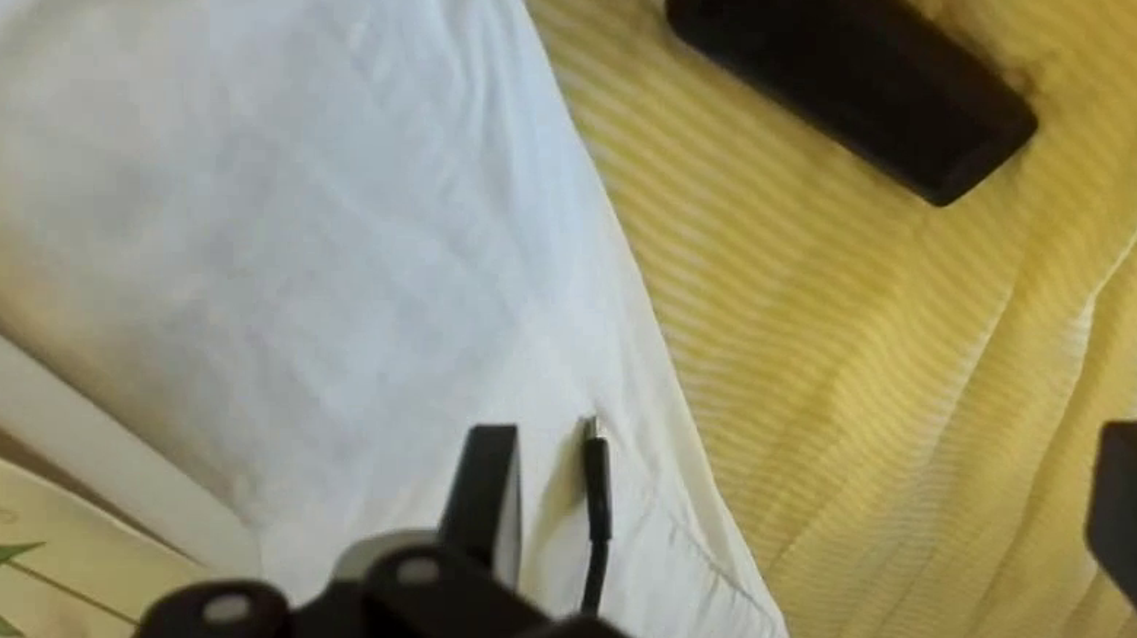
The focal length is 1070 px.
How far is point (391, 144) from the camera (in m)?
0.201
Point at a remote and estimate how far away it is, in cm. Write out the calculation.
Position in the image: (852, 48)
Edges: (805, 121), (903, 1)
Apparent span = sqrt((903 - 805)^2 + (121 - 1)^2) = 155 px
Real span: about 5.3 cm
Depth = focal length * real span / apparent span = 1070 * 5.3 / 155 = 36.6 cm
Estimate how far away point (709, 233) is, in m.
0.419
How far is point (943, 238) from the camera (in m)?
0.457
